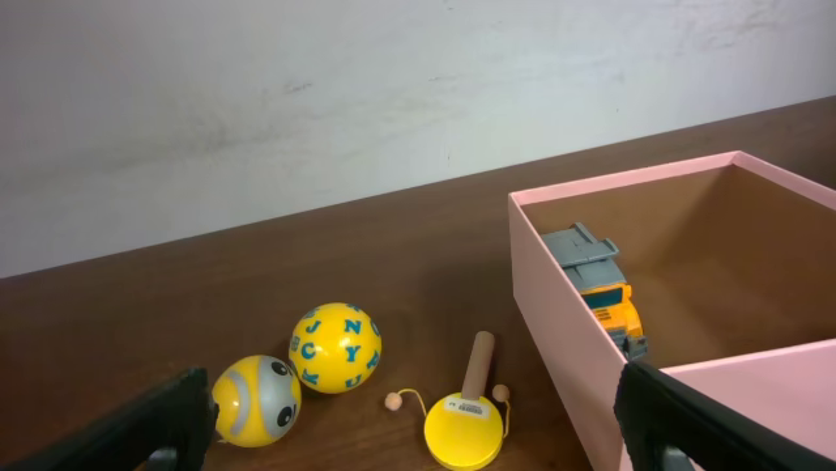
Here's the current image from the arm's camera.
[request] Forward gap along the approach axis between gripper tips and the ball at column 335, row 340?
[reply] 15.1 centimetres
[request] How far laterally do the gripper fingers have to travel to be aligned with the wooden handle?
[reply] Right: 4.8 centimetres
[request] Hey, is the hand aimed at the ball at column 335, row 340 to within about 5 centimetres?
[reply] No
